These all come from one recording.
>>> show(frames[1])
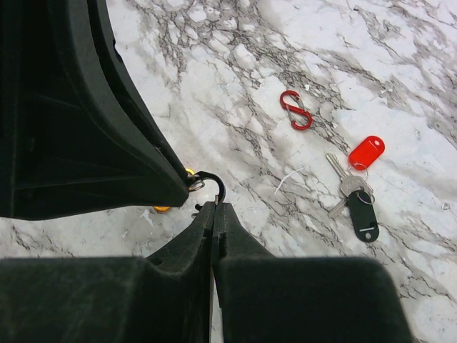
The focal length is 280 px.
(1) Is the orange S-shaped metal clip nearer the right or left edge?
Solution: Right
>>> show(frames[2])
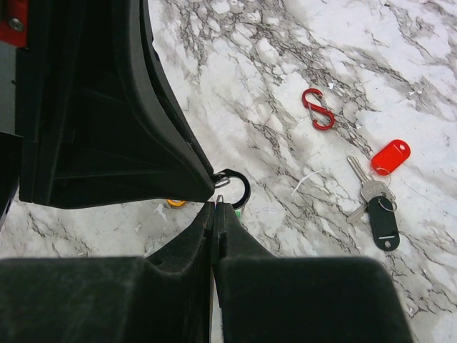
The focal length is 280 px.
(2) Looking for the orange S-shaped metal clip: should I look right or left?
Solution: Right
